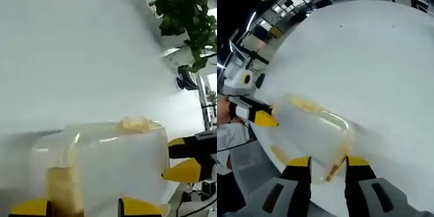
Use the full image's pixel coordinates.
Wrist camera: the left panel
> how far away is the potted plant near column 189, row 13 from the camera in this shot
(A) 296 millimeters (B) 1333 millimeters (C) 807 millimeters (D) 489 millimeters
D
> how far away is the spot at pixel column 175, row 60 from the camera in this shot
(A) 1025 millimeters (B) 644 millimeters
B
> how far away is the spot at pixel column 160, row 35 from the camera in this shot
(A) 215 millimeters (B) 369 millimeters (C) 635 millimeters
C
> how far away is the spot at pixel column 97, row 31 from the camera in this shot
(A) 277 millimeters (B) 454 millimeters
A
